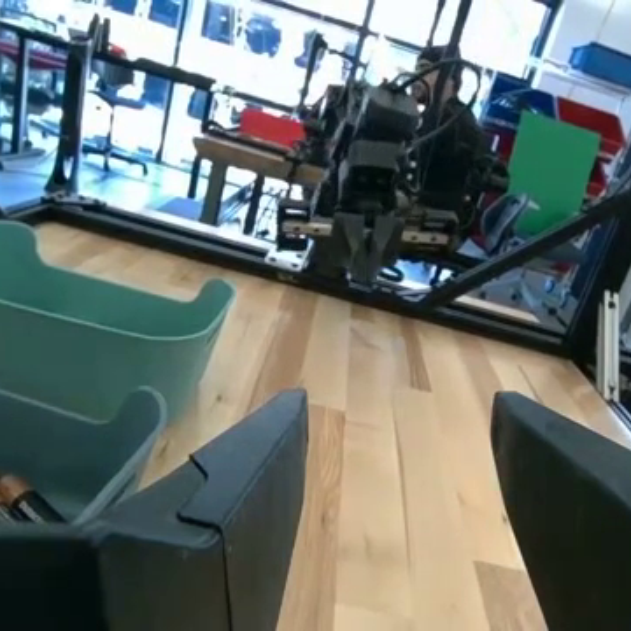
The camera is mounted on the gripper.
Q: What's the sideways correction so the jaws line up with the teal plastic bin at (16, 323) (centimeters)?
A: left by 20.5 centimeters
Q: How far does the arm still need to advance before the fingertips are even with the teal plastic bin at (16, 323) (centimeters)?
A: 20.7 centimeters
